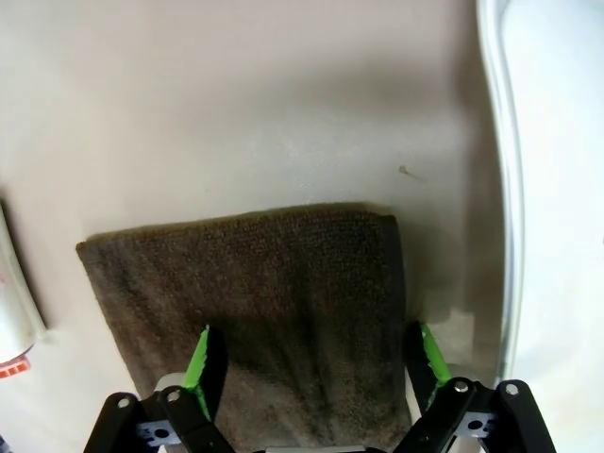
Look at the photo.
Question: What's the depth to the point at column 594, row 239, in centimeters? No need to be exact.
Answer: It's roughly 11 centimeters from the lens.

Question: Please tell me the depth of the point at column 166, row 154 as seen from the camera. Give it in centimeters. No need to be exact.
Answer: Depth: 14 centimeters.

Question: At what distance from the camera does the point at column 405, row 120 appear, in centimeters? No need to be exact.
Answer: That's 12 centimeters.

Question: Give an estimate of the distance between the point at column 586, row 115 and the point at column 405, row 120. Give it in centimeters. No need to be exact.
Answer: Looks like 8 centimeters.

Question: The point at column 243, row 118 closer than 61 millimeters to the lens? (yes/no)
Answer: No

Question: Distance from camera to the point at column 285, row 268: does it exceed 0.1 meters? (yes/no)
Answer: Yes

